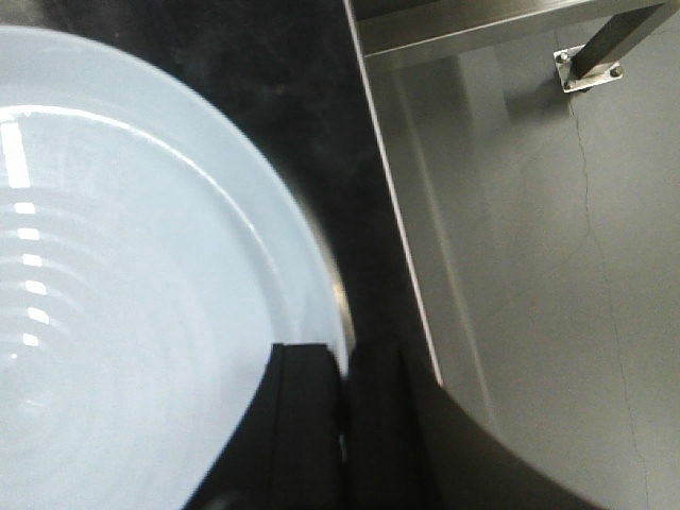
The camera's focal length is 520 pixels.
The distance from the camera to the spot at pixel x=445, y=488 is 0.069 m.
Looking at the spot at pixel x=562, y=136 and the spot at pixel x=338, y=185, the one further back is the spot at pixel x=562, y=136.
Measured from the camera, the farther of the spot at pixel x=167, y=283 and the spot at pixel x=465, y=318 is the spot at pixel x=465, y=318.
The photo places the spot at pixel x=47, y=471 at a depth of 0.144 m.
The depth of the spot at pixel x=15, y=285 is 0.145 m.
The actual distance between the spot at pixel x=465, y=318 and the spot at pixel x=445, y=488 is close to 0.913 m.
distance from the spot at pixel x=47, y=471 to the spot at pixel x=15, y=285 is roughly 0.051 m
